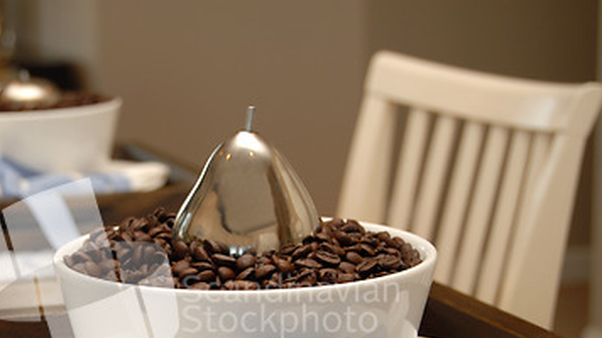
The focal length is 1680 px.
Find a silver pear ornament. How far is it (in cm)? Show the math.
Position in the image: (247, 198)
Opposite edges: (183, 203), (310, 196)
Span in the image = √((310 − 183)² + (203 − 196)²) = 127 px
True span ≈ 5.9 cm
Distance from the camera = focal length × true span ÷ span in the image = 1680 × 5.9 ÷ 127 = 78.0 cm
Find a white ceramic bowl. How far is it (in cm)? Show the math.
Position in the image: (251, 328)
Opposite edges: (75, 332), (420, 321)
Span in the image = √((420 − 75)² + (332 − 321)²) = 345 px
True span ≈ 15.2 cm
Distance from the camera = focal length × true span ÷ span in the image = 1680 × 15.2 ÷ 345 = 74.0 cm
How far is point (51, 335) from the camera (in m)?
0.908
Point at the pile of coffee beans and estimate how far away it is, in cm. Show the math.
Position in the image: (240, 271)
Opposite edges: (68, 257), (420, 257)
Span in the image = 420 − 68 = 352 px
True span ≈ 15.9 cm
Distance from the camera = focal length × true span ÷ span in the image = 1680 × 15.9 ÷ 352 = 75.9 cm
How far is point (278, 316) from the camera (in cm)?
72.3
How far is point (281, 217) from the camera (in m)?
0.785
